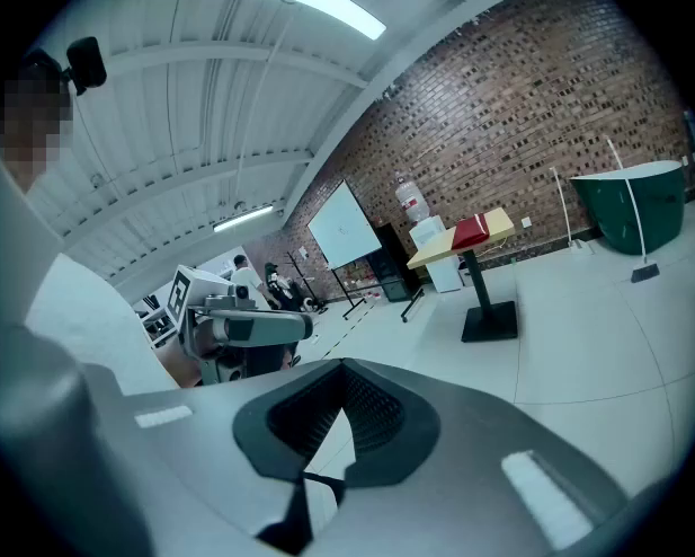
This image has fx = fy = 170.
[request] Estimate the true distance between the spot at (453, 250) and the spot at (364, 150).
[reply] 204.6 cm.
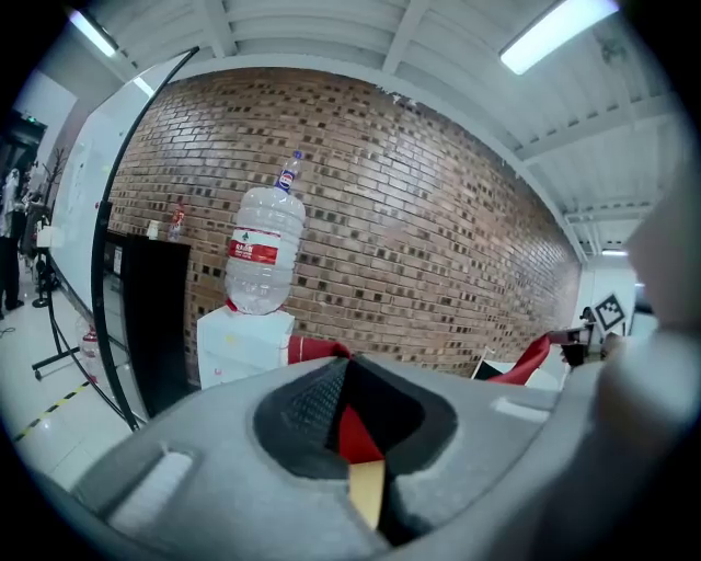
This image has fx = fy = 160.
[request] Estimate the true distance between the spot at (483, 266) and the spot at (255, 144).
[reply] 172.5 cm.
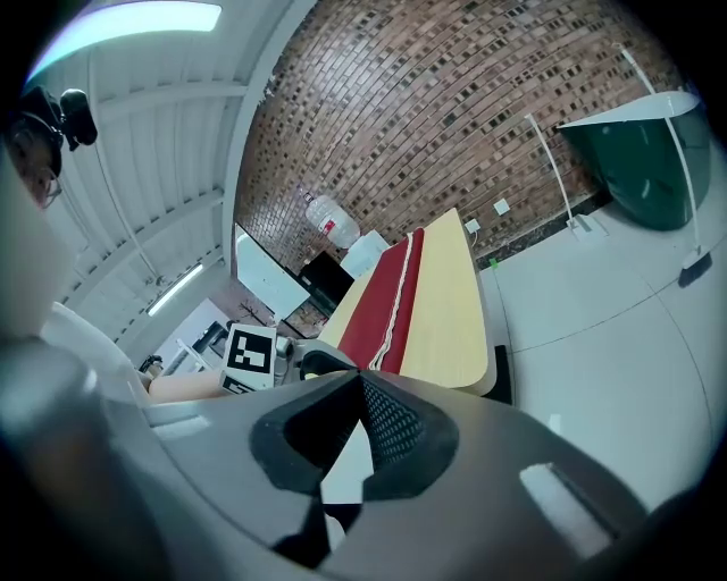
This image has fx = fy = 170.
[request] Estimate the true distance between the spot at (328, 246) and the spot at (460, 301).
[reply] 171.3 cm.
